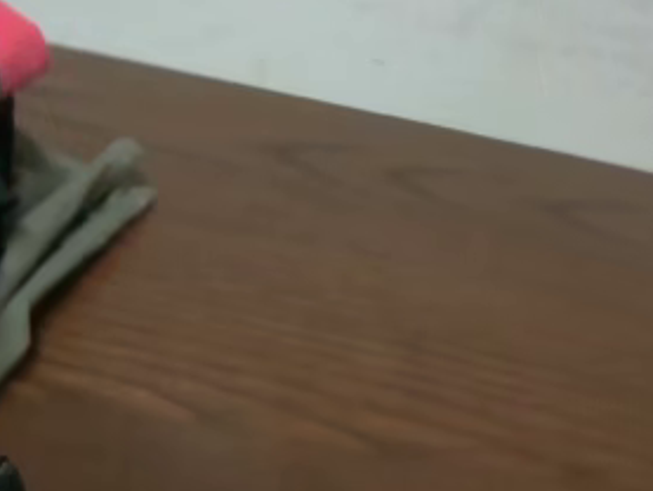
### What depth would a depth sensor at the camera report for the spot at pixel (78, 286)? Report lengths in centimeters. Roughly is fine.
about 37 cm

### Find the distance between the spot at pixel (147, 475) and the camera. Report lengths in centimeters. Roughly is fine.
about 29 cm

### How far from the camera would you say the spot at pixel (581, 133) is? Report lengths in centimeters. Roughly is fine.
about 61 cm

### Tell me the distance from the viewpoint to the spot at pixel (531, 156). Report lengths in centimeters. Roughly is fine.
about 61 cm

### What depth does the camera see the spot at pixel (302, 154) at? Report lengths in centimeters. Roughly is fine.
about 53 cm

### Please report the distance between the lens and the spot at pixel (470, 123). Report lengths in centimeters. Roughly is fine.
about 62 cm

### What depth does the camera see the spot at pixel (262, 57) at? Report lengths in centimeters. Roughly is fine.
about 60 cm

